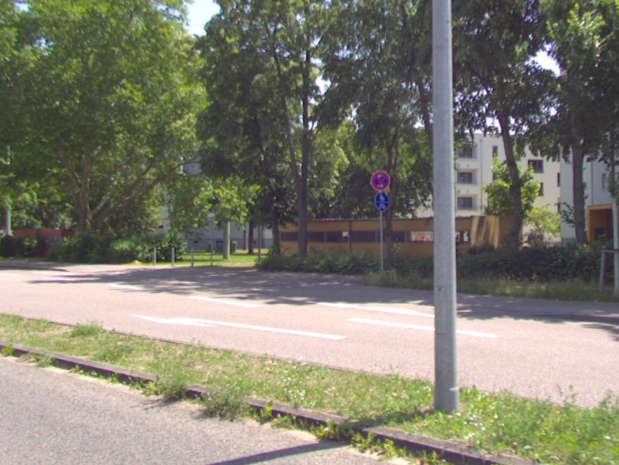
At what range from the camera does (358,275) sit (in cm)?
2442

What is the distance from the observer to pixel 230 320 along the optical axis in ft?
39.6

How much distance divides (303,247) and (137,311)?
15.0 m

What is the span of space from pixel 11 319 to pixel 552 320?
979 centimetres

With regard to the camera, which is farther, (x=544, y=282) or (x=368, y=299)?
(x=544, y=282)

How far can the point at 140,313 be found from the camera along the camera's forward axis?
13226 millimetres

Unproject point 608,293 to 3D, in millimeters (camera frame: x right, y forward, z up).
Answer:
(7104, 14827, -1407)

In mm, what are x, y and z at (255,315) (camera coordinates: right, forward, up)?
(-1069, 13105, -1608)

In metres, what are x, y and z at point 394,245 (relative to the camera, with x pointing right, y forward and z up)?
(3.70, 27.60, -0.55)

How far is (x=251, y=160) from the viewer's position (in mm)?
30631

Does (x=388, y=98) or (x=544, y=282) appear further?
(x=388, y=98)

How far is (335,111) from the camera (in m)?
24.6

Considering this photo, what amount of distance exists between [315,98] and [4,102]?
19.6m

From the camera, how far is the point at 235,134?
27.2 metres

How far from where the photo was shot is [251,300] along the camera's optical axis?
53.7 ft

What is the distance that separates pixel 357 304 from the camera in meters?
15.6

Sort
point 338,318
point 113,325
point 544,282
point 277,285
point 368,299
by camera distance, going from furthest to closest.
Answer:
point 277,285 > point 544,282 > point 368,299 > point 338,318 > point 113,325

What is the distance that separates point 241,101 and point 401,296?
12.8 m

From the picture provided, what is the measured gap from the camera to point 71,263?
39.3 m

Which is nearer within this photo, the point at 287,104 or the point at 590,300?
the point at 590,300

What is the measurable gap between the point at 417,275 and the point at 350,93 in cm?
668

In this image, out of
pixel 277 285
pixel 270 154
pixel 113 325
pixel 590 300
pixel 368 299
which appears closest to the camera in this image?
pixel 113 325

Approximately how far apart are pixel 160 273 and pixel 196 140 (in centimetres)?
642
